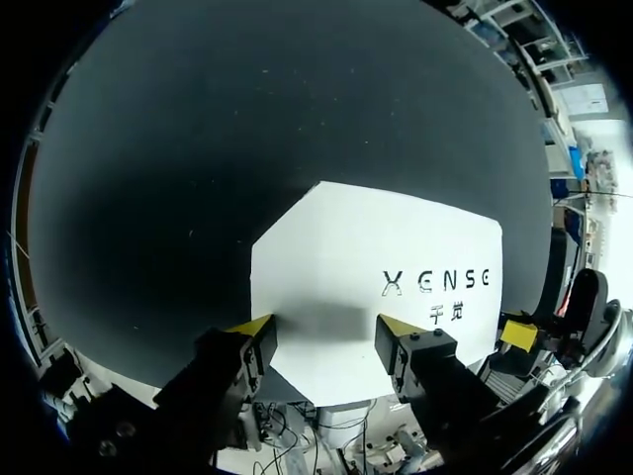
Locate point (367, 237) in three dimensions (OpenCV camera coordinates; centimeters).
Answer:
(2.5, -0.4, 12.6)

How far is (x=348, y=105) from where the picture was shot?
15.3 centimetres

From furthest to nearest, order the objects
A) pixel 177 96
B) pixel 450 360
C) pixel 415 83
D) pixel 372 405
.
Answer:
pixel 372 405, pixel 415 83, pixel 177 96, pixel 450 360

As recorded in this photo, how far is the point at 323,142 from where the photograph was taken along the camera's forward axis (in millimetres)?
152

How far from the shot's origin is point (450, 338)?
0.225 ft

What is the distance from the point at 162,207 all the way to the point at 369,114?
0.632ft

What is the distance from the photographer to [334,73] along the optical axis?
0.146 meters

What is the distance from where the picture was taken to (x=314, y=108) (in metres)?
0.147

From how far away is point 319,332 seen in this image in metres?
0.117

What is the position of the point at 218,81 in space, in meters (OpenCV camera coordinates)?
(-0.095, -0.144, 0.122)

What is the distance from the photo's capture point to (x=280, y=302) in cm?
11.8

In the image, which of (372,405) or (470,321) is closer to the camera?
(470,321)

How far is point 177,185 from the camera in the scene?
0.418 ft

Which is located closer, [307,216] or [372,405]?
[307,216]

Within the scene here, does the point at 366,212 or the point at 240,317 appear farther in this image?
the point at 240,317

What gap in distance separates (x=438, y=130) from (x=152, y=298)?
326 millimetres

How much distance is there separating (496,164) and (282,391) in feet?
1.293

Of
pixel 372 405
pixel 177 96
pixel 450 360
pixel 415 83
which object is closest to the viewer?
pixel 450 360

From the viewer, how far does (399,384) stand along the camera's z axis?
0.235 ft

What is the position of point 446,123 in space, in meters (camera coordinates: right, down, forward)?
(0.140, -0.141, 0.181)

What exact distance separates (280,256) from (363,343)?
0.075 meters

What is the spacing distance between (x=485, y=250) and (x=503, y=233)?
13.4 centimetres

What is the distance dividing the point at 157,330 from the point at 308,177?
19.1 centimetres
